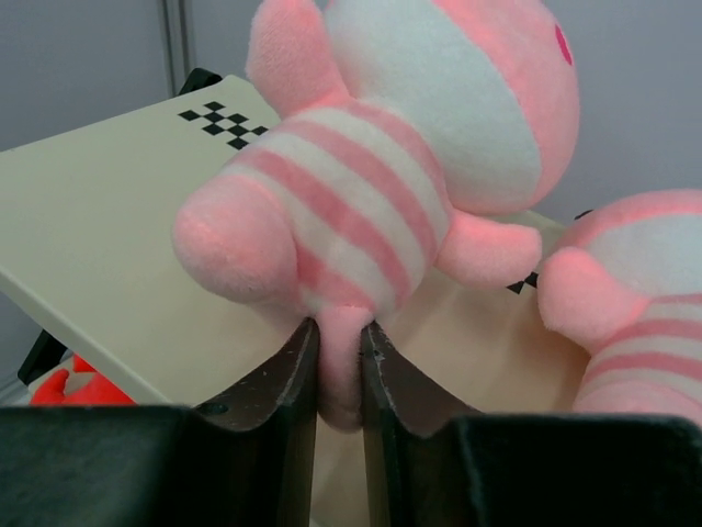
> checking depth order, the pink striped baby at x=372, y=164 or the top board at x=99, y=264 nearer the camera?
The pink striped baby
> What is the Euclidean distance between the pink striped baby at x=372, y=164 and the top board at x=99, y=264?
146 millimetres
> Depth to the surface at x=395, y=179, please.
133 millimetres
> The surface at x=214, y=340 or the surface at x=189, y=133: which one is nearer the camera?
The surface at x=214, y=340
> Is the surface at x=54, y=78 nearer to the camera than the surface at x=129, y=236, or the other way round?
The surface at x=129, y=236
